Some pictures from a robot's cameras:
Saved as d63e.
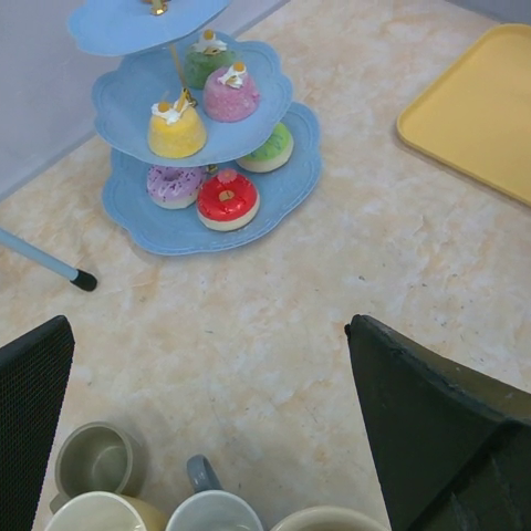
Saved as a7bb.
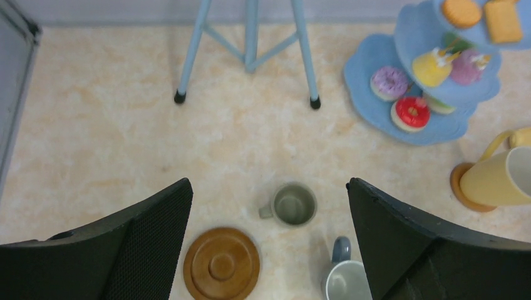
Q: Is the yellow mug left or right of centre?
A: right
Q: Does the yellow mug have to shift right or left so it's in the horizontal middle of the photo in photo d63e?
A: right
